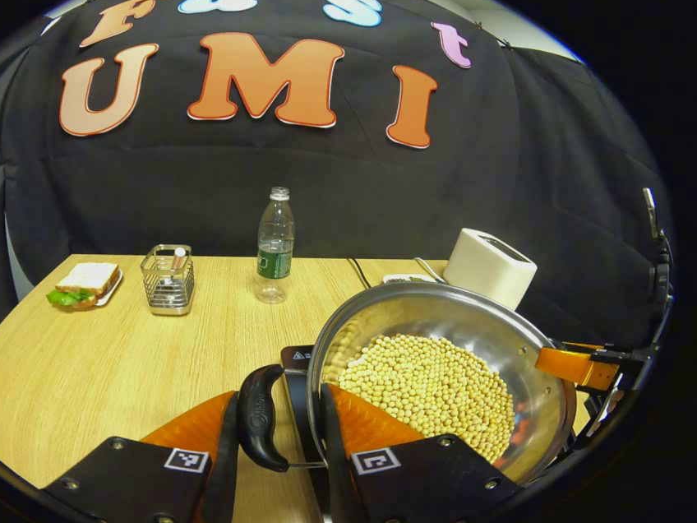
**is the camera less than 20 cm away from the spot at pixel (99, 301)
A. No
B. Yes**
A.

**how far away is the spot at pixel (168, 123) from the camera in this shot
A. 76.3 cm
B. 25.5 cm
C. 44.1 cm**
C.

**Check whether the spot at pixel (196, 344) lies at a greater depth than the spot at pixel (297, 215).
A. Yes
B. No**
B.

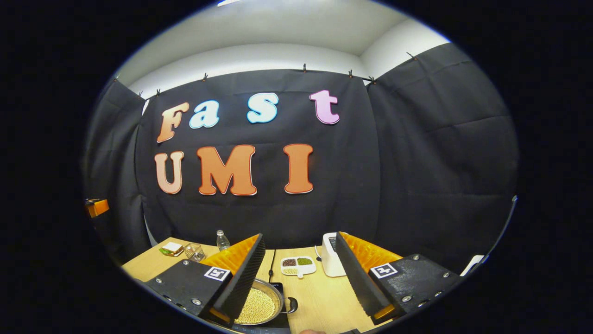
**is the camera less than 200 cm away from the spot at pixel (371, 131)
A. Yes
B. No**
A.

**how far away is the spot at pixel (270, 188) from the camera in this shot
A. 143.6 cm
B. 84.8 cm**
B.

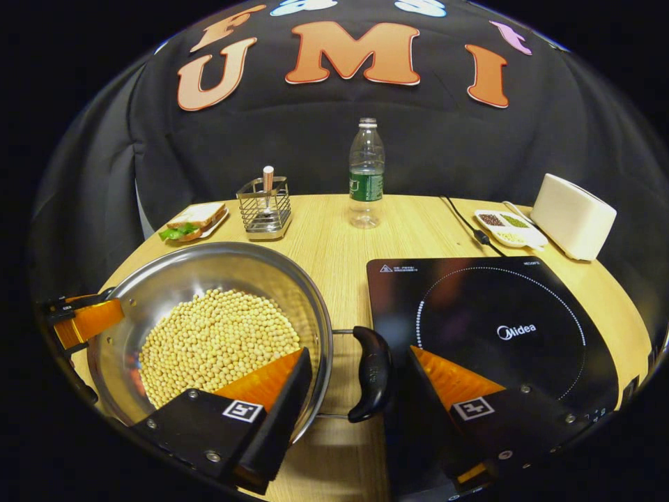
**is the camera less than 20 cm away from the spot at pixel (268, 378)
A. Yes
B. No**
A.

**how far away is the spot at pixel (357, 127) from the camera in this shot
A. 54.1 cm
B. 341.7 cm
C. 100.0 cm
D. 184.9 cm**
A.

